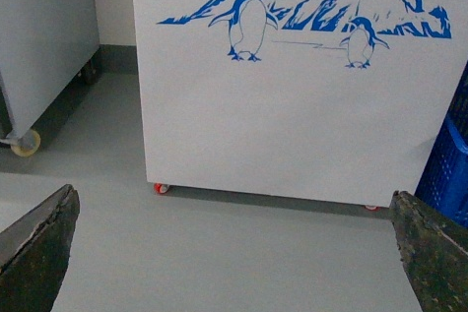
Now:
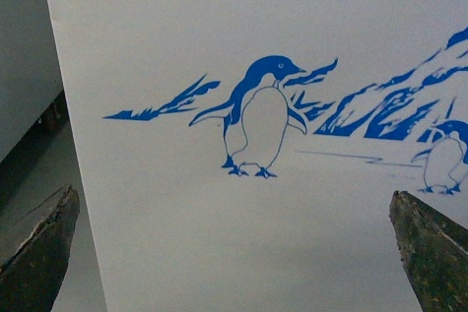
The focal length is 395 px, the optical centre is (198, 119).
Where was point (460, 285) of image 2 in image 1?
on the gripper
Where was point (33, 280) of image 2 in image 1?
on the gripper
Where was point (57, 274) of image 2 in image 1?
on the gripper
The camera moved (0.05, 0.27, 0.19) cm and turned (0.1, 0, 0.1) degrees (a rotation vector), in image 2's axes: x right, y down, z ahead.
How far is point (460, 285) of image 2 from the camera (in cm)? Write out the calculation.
Match in image 1: it moves with the camera, so can't triangulate
Estimated depth ~ 7.6 cm
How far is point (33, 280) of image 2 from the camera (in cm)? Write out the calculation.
Match in image 1: it moves with the camera, so can't triangulate
Estimated depth ~ 7.8 cm
